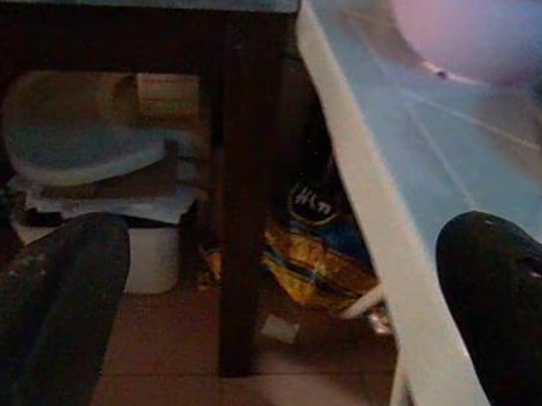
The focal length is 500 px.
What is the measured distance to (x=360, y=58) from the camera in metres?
0.347

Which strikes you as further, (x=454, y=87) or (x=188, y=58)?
(x=188, y=58)

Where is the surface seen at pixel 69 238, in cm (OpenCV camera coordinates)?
(-3.3, 0.6, 8.0)

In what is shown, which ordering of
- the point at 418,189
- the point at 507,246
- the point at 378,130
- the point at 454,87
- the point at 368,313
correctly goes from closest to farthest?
the point at 507,246 < the point at 418,189 < the point at 378,130 < the point at 454,87 < the point at 368,313

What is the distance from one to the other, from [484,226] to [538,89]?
0.714ft

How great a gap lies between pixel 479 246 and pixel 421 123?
0.669 ft

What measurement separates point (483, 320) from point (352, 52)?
0.299 m

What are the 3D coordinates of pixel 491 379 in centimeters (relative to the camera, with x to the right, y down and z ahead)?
(3.7, 2.9, 8.2)

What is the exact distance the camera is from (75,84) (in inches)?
39.45

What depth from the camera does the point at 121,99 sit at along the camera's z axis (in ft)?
3.218

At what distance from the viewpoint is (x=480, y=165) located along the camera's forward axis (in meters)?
0.249

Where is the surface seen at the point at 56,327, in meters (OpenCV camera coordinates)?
(-0.029, 0.017, 0.065)

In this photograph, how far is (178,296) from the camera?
993mm

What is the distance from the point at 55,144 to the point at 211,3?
560mm

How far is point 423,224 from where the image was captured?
0.208m

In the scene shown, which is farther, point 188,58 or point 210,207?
point 210,207

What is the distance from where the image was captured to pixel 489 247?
0.277 ft

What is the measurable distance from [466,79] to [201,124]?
0.715 m

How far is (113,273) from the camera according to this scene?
0.093 m

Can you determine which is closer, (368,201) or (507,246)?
(507,246)

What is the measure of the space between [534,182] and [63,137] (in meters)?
0.838

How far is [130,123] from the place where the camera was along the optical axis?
941mm

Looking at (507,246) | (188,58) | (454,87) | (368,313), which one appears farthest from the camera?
(368,313)
